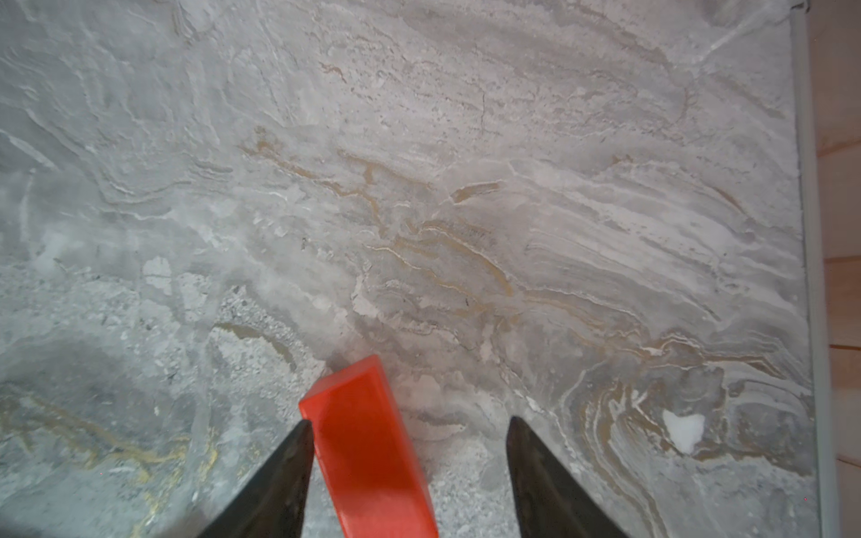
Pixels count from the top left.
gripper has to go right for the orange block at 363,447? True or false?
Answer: False
